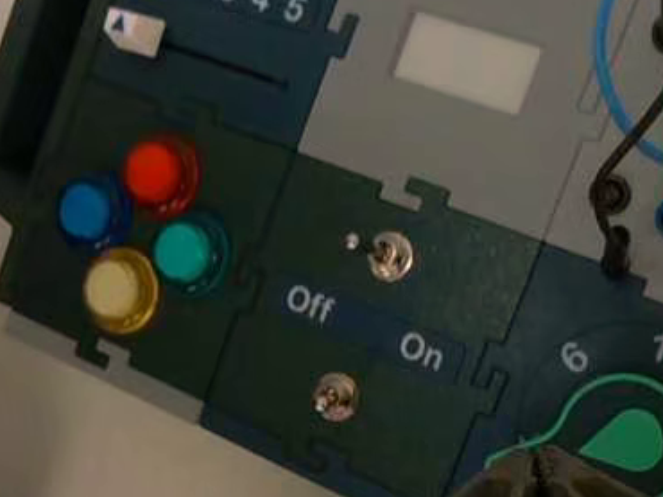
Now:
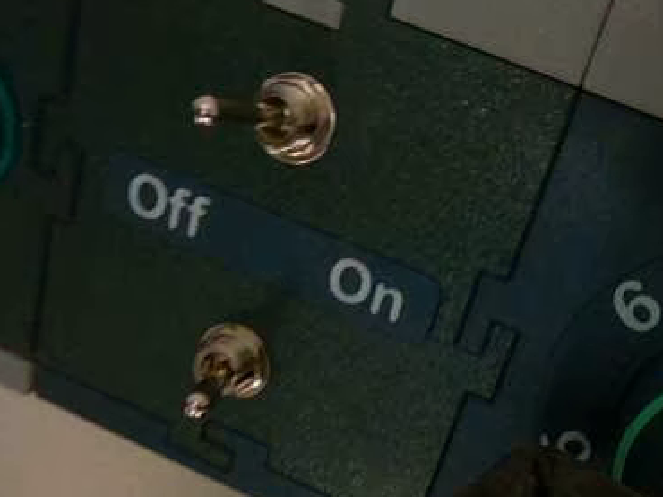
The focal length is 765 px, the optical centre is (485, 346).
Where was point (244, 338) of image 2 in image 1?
[345, 381]
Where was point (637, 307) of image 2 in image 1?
[574, 358]
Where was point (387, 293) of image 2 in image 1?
[434, 353]
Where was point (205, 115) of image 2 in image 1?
[351, 244]
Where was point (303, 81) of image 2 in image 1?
[397, 236]
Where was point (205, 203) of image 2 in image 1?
[332, 302]
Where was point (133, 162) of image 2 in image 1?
[293, 279]
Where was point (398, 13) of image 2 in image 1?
[450, 204]
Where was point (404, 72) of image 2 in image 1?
[451, 233]
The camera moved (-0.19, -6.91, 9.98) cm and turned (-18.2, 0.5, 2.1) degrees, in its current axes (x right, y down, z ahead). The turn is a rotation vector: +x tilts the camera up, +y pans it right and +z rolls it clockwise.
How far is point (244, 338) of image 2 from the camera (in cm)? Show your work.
Same point in image 1: (345, 381)
Lens distortion: small
With the camera's turn undone = (345, 381) rotated by (18.2, -0.5, -2.1) degrees = (330, 138)
Disparity in y = 138 - 338 = -200 px
Pixels from centre = 138 - 346 = -208 px
Depth = (focal length · move down - pixels from centre · move ahead) / disparity = (765 · (-6.91) - (-208) · 9.98) / (-200) = (-5286.15 - (-2075.84)) / (-200) = -3210.31 / (-200) = 16.1 cm
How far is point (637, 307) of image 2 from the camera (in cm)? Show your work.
Same point in image 1: (574, 358)
Lens distortion: small
With the camera's turn undone = (574, 358) rotated by (18.2, -0.5, -2.1) degrees = (567, 104)
Disparity in y = 104 - 307 = -203 px
Pixels from centre = 104 - 346 = -242 px
Depth = (focal length · move down - pixels from centre · move ahead) / disparity = (765 · (-6.91) - (-242) · 9.98) / (-203) = (-5286.15 - (-2415.16)) / (-203) = -2870.99 / (-203) = 14.1 cm
